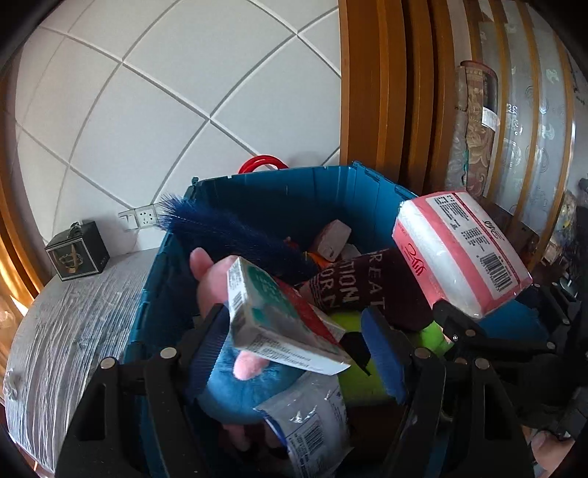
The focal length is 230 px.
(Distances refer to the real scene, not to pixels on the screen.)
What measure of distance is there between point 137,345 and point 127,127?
2.425 feet

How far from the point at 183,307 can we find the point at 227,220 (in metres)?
0.124

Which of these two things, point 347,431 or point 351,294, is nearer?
point 347,431

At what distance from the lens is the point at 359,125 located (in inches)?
24.37

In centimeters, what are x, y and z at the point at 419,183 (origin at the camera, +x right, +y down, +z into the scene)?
(49.5, -25.6, 75.6)

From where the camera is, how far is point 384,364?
0.082 meters

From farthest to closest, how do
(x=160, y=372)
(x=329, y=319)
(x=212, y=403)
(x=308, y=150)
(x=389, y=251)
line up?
(x=308, y=150)
(x=389, y=251)
(x=329, y=319)
(x=212, y=403)
(x=160, y=372)

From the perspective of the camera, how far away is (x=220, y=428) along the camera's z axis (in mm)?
131

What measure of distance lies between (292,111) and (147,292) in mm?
698

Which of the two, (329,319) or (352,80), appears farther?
(352,80)

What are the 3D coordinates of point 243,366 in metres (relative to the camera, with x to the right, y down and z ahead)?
(-0.027, 0.065, 0.111)

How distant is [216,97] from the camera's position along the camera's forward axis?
21.93 inches

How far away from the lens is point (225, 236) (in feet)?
0.922

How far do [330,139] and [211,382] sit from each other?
80.1 cm

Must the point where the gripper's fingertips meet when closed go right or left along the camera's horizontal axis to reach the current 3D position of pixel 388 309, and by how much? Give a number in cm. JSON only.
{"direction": "right", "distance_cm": 8.4}

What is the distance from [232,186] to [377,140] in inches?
20.04

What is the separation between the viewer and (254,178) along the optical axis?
0.489 metres

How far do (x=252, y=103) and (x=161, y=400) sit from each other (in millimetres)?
754

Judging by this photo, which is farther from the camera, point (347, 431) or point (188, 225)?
point (188, 225)

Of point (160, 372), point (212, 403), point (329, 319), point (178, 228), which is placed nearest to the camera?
point (160, 372)

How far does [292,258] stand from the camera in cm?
30.9

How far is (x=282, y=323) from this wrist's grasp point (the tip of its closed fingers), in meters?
0.016

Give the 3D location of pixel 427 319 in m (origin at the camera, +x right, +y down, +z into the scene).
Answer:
(0.115, 0.060, 0.162)

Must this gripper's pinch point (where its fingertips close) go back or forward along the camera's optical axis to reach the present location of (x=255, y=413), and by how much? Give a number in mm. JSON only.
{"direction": "back", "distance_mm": 20}

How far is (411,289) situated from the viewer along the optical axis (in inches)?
7.19

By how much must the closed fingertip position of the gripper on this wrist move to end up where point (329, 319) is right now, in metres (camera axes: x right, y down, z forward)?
(0.031, 0.026, 0.055)

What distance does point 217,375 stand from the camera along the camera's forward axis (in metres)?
0.116
